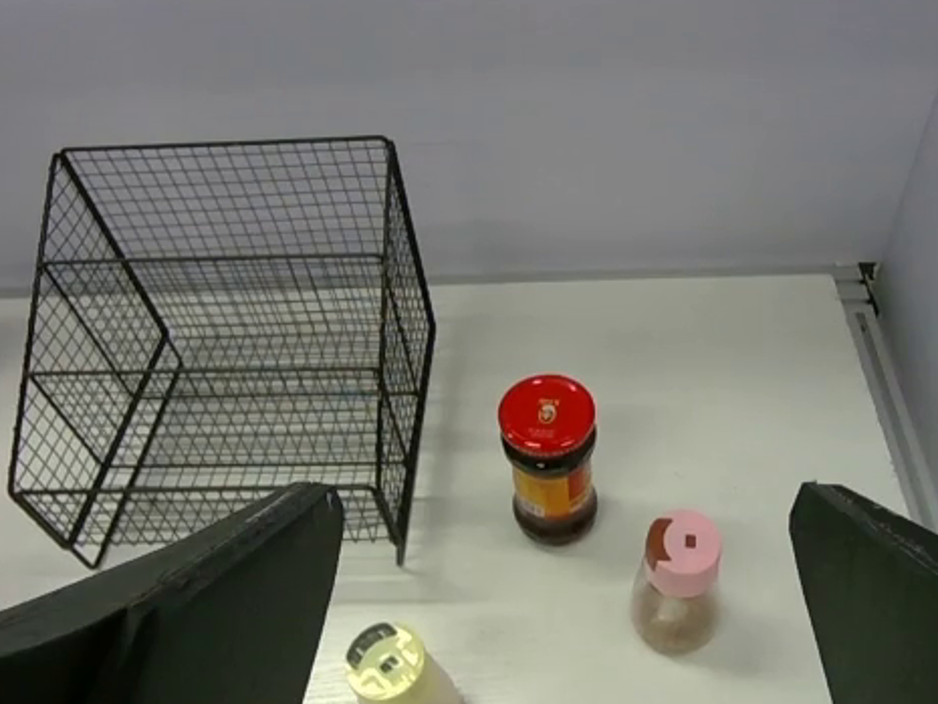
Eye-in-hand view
**Question:** The yellow-green-capped bottle at (398, 690): nearer than 10 inches to the end effector's fingertips? Write 1 for yes and 0 for no.
**Answer:** 0

**Question:** how much distance between gripper fingers and the pink-capped bottle at (676, 585)
In inches, please. Number only.
**Answer:** 14.5

